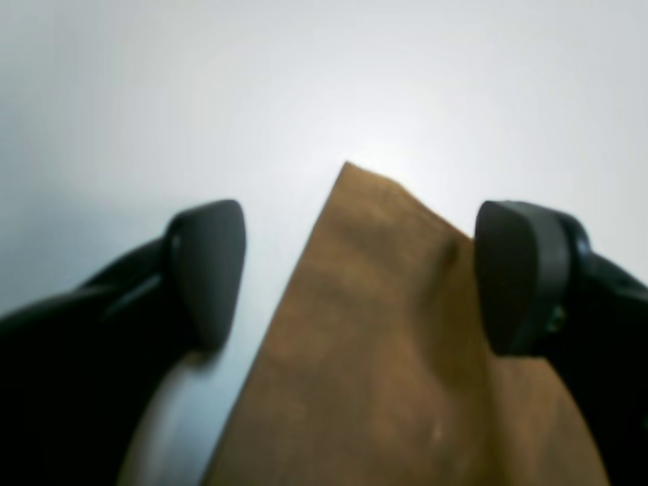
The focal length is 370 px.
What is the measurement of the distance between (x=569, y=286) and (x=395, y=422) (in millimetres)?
74

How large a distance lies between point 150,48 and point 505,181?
0.144 m

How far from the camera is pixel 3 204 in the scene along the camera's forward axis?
0.129 m

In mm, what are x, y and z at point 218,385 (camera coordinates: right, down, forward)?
(-33, 45, 119)

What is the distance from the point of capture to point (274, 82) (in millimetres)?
144

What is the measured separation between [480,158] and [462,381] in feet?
0.278

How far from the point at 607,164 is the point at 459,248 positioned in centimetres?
8.1

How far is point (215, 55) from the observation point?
14.5 cm

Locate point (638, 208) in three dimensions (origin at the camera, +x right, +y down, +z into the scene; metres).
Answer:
(0.131, -0.015, 0.139)

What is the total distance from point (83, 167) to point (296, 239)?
76 mm

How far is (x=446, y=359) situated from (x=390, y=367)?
0.063ft

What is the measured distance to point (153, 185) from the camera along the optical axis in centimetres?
13.3

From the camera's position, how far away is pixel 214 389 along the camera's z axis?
118 mm

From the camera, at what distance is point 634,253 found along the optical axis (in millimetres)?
135

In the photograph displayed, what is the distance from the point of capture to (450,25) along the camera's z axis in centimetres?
15.3

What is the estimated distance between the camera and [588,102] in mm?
149

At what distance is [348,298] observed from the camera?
12.5cm

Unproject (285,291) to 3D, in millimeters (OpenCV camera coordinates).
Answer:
(-12, 16, 126)
